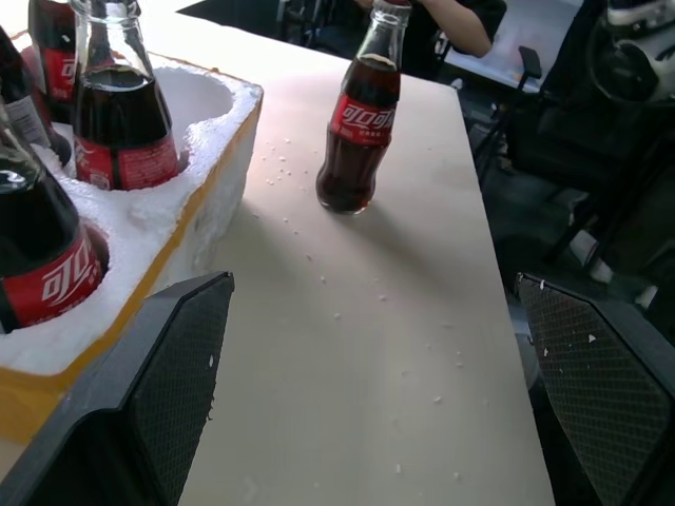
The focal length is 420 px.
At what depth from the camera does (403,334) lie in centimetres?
30.2

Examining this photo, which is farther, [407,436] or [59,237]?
[407,436]

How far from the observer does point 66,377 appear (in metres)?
0.143

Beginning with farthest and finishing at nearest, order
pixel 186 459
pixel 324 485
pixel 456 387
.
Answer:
pixel 456 387 > pixel 324 485 > pixel 186 459

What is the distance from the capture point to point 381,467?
0.231 meters

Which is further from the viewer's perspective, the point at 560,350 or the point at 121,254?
the point at 121,254

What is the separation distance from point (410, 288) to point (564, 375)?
25.7cm

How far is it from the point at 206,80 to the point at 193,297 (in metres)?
0.263

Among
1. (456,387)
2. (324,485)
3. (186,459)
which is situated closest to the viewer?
(186,459)

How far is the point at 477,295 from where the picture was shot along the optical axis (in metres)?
0.350

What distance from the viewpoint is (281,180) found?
402mm

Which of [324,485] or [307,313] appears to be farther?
[307,313]

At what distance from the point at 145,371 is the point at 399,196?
0.387 metres

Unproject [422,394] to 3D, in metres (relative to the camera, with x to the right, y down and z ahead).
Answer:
(0.055, 0.091, 0.270)

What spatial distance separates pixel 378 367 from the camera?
277 millimetres

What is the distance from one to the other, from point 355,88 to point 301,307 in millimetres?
172

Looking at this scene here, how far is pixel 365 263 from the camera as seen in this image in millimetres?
349

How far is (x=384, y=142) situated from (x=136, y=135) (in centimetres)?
19.7

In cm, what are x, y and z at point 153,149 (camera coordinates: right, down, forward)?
(-9.5, -5.4, 21.3)

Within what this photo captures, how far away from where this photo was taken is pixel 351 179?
0.357m

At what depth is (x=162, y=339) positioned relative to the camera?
67mm

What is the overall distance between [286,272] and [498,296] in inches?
7.12

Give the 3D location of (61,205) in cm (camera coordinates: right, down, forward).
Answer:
(-10.4, -1.9, 15.5)
